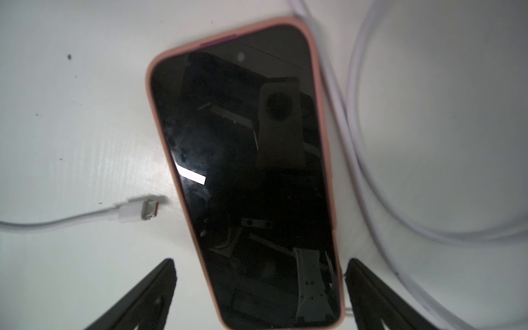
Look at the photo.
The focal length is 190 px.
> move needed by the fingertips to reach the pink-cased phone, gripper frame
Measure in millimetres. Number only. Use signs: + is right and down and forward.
(-7, -45, 15)
